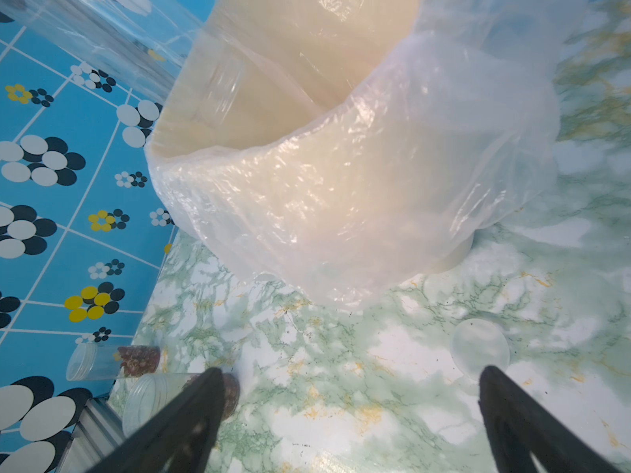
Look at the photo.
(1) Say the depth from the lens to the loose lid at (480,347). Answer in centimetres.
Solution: 25.9 cm or so.
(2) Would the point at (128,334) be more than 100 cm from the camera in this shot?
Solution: no
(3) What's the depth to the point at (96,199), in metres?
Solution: Roughly 0.663 m from the viewpoint.
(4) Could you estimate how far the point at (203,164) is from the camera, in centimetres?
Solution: I'd estimate 13.6 cm.
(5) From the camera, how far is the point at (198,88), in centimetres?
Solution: The point at (198,88) sits about 22.7 cm away.
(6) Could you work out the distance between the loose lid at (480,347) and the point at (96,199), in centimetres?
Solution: Looks like 80.2 cm.
